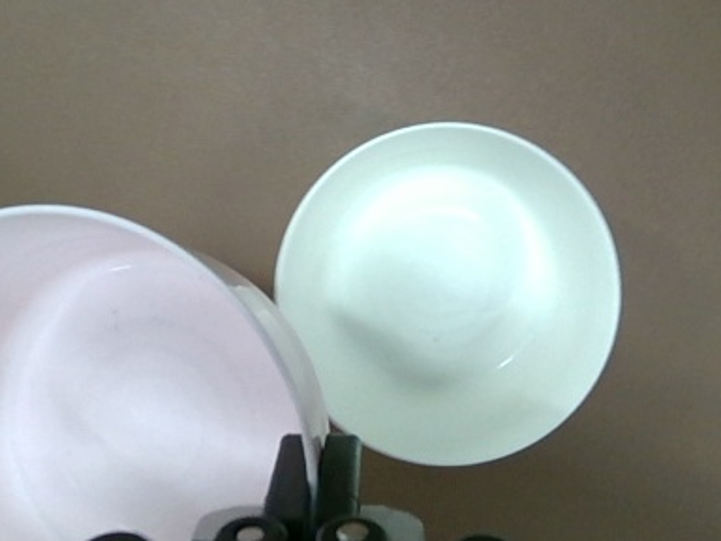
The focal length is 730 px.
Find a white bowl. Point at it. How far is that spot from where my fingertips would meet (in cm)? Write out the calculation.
Where the fingertips would meet: pixel (318, 478), depth ~ 16.4 cm
White bowl: pixel (447, 293), depth ~ 28.1 cm
Ahead = object depth - fingertip depth = 28.1 - 16.4 = 11.7 cm
Right of the fingertips ~ 4.2 cm
Down from the fingertips ~ -2.7 cm
Total distance = sqrt(ahead**2 + right**2 + down**2) = sqrt(11.7**2 + 4.2**2 + (-2.7)**2) = 12.7 cm
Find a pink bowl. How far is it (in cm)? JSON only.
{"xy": [42, 402], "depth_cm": 19.6}
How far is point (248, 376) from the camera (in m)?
0.19
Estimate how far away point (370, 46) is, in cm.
29.5
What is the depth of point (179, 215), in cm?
29.8
